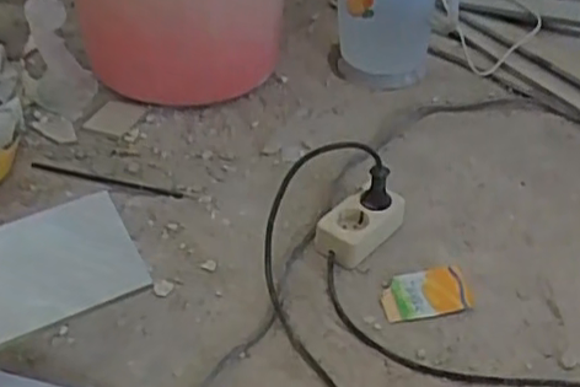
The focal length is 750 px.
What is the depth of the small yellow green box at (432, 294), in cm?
81.4
